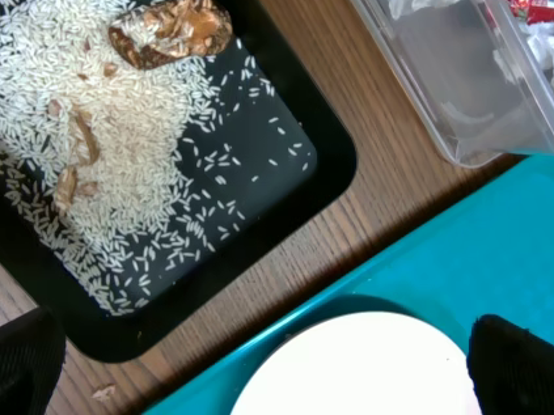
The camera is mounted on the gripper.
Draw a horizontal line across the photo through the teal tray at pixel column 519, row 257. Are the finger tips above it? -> No.
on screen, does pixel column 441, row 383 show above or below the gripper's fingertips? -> In the photo, pixel column 441, row 383 is below the gripper's fingertips.
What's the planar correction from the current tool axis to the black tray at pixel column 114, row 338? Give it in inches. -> It's 3.4 in left and 4.5 in down.
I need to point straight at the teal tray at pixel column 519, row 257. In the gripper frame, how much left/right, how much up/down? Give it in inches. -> The gripper should go 7.4 in right and 4.7 in down.
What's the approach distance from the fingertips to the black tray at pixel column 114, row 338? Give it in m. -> Around 0.106 m to go.
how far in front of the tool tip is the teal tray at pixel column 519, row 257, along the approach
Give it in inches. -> Looks like 7.5 in.
